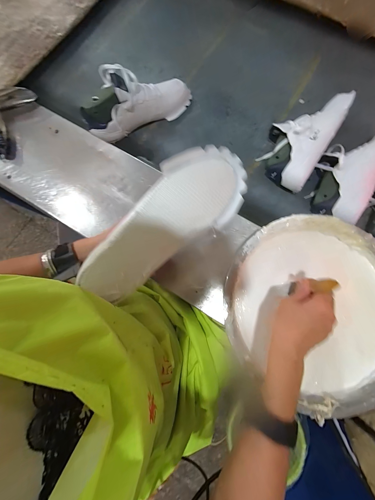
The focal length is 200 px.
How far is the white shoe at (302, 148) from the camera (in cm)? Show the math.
Opposite edges: (352, 91), (290, 191)
True size across the line of sight ≈ 31.2 cm
Size in pixels = √((352 - 290)² + (191 - 91)²) = 118 px
Depth = focal length × true size / size in pixels = 200 × 31.2 / 118 = 52.9 cm
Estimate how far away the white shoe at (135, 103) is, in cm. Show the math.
Opposite edges: (80, 108), (187, 107)
True size across the line of sight ≈ 29.3 cm
Size in pixels = √((187 - 80)² + (108 - 107)²) = 107 px
Depth = focal length × true size / size in pixels = 200 × 29.3 / 107 = 54.8 cm
